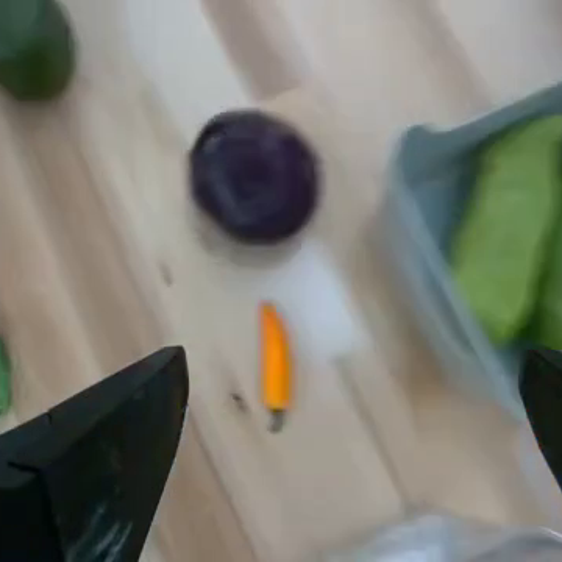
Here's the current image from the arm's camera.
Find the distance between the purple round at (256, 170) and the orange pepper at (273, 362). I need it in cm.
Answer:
9.4 cm
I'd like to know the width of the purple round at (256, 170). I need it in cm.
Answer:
6.1 cm
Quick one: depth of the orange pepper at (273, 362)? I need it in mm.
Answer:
254 mm
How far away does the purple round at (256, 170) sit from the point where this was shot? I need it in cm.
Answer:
22.8 cm
